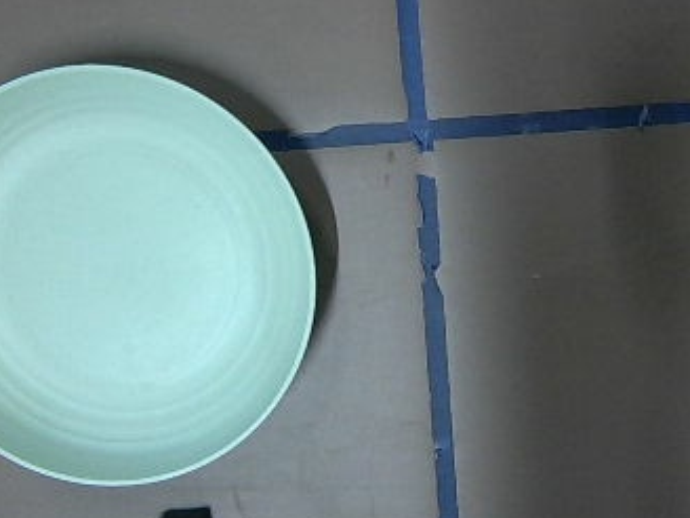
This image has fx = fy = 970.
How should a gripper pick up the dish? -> Grip it gently by the rim and keep it level while lifting.
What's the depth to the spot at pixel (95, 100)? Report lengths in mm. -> 466mm.
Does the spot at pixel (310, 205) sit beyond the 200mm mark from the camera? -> Yes.
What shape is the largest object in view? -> It is round.
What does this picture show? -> A pale green dish sits on a grey-brown surface marked with crossing strips of blue tape, with a small dark object partly visible at the bottom edge.
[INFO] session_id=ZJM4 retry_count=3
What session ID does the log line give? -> The session ID is ZJM4.
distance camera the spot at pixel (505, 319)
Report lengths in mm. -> 474mm.
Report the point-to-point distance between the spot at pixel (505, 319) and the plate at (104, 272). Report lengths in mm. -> 198mm.
